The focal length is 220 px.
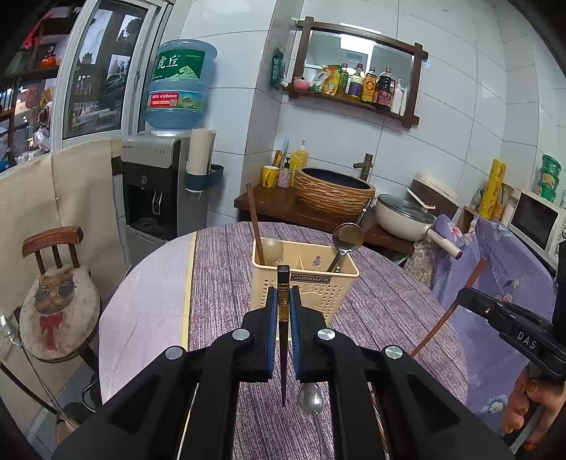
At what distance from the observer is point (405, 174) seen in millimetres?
1082

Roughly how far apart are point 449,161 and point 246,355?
1.443 m

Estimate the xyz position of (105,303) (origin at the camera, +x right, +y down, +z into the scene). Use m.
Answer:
(-0.849, 0.313, 0.736)

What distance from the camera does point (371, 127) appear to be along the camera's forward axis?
1.026m

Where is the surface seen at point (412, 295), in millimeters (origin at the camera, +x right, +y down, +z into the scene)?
(346, 156, 497)

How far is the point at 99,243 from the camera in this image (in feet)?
2.256

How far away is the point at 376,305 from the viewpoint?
1.466 ft

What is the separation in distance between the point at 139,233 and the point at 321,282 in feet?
2.862

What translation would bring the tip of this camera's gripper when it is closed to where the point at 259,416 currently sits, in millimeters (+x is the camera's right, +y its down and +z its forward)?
(-31, 198, 80)

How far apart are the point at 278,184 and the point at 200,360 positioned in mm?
1128

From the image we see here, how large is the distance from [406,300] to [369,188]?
0.558 metres

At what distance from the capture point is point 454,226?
0.752 meters

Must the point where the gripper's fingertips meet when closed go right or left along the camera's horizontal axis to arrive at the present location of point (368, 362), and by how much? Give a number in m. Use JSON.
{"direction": "right", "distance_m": 0.031}

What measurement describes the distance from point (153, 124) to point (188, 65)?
0.270 m

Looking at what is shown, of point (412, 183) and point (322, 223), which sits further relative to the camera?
point (412, 183)

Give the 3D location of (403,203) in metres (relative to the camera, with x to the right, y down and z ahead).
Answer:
(0.531, -0.149, 0.851)

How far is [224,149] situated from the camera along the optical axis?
2.864 ft

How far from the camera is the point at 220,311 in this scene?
1.194 feet

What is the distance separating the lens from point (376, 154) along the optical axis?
1.081 meters

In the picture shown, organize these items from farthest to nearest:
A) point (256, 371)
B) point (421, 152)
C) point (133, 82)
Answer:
point (421, 152), point (133, 82), point (256, 371)

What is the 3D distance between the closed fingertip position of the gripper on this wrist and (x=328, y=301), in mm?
186

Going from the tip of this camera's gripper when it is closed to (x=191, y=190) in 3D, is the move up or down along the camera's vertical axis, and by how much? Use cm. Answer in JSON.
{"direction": "up", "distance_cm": 21.0}

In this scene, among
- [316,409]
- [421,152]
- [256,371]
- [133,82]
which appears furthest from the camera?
[421,152]

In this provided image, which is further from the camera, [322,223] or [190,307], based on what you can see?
[322,223]

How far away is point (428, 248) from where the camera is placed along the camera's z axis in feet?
2.557

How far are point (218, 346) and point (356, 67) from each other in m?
1.286

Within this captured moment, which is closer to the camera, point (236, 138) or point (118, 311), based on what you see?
point (118, 311)
